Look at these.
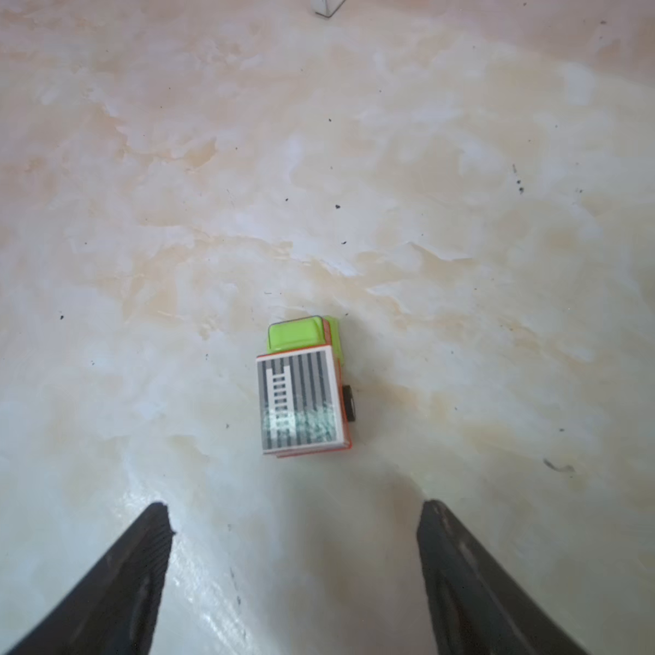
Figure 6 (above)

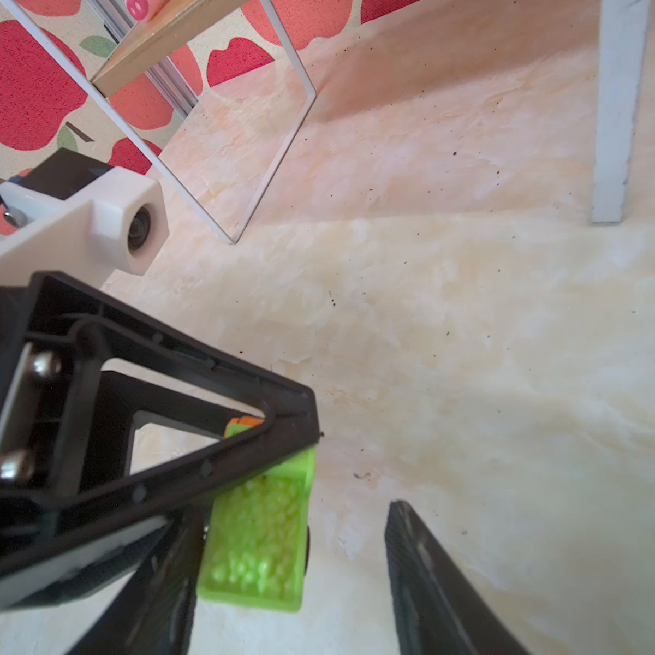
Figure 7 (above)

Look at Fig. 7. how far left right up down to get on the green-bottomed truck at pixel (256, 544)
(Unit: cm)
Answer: 0.9 left, then 0.2 down
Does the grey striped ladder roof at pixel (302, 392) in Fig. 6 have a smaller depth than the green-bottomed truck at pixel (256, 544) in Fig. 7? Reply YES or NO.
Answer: NO.
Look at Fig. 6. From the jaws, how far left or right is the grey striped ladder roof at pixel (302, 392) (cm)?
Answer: 0.3 right
